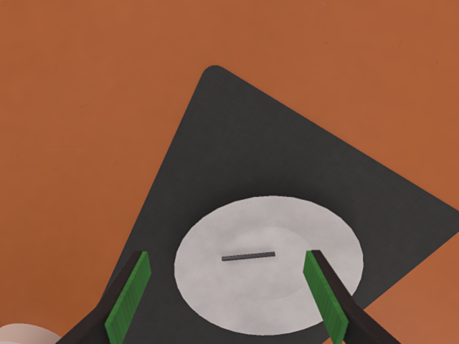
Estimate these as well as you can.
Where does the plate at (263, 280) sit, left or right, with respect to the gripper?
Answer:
right
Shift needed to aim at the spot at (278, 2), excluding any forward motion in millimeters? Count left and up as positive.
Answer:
-29, 124
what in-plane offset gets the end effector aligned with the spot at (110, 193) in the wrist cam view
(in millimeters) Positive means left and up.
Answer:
93, 2
